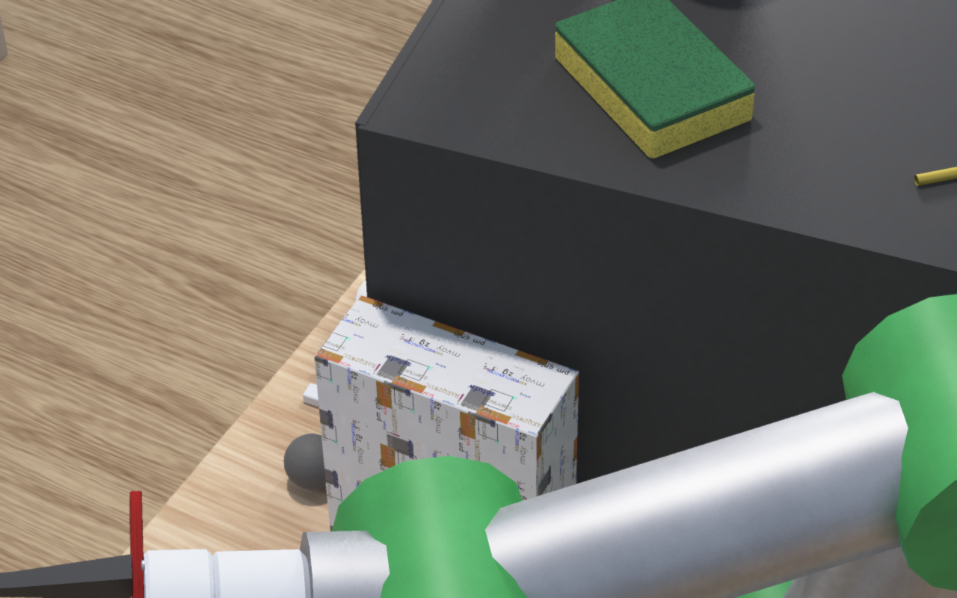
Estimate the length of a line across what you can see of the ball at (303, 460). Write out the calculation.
Real size ≈ 3.7 cm
Edges: (301, 435), (306, 488)
Apparent size = sqrt((306 - 301)^2 + (488 - 435)^2) = 53 px
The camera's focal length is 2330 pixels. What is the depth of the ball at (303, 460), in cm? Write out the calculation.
Depth = focal length * real size / apparent size = 2330 * 3.7 / 53 = 162.7 cm
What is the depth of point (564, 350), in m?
1.489
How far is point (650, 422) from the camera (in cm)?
150.6
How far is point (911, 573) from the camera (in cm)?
117.0
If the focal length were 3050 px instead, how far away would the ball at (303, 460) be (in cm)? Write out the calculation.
Depth = focal length * real size / apparent size = 3050 * 3.7 / 53 = 212.9 cm
